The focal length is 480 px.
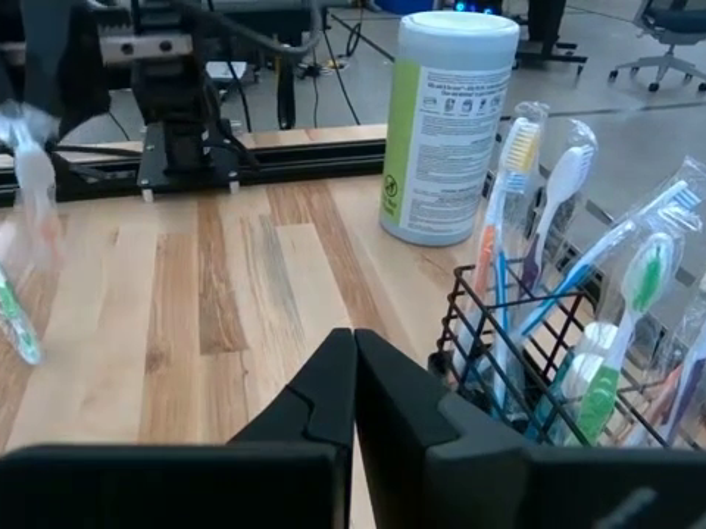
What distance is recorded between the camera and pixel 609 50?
4710 millimetres

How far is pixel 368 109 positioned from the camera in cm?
329.7

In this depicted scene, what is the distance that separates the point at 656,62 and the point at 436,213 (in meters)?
4.584

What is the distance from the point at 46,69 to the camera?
0.633 ft

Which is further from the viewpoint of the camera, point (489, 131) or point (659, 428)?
point (489, 131)

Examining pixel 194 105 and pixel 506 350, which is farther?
pixel 194 105

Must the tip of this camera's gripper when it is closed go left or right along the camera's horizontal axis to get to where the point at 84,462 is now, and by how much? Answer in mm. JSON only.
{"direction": "left", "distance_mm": 20}

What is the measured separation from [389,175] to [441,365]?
0.223m

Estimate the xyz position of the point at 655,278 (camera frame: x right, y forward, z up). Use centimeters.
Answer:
(15.0, 25.1, -0.7)

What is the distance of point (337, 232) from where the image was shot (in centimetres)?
53.7

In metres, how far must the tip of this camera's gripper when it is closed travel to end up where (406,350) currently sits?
0.298

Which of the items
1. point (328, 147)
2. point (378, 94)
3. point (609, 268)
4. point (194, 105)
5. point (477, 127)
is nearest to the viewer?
point (609, 268)

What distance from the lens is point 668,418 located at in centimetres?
24.5

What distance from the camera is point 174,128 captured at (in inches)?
22.01

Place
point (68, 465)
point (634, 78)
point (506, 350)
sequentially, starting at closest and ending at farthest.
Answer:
point (68, 465) < point (506, 350) < point (634, 78)

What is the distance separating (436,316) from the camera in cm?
43.6

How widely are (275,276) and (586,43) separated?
5454 mm

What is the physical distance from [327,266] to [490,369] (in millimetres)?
208

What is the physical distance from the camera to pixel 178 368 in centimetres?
36.6

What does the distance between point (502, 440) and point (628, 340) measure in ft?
0.784

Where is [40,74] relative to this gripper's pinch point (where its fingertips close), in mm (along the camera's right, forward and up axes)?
(-134, 81, 100)

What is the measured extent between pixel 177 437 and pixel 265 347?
0.101m

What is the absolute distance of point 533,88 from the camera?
379.5 cm

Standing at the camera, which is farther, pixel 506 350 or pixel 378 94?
pixel 378 94

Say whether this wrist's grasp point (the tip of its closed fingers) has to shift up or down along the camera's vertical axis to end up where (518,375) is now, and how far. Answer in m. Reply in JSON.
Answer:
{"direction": "down", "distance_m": 0.054}

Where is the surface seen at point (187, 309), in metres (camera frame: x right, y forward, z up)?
(-0.150, 0.420, -0.041)

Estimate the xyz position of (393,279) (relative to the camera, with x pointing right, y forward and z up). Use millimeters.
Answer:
(38, 475, -15)
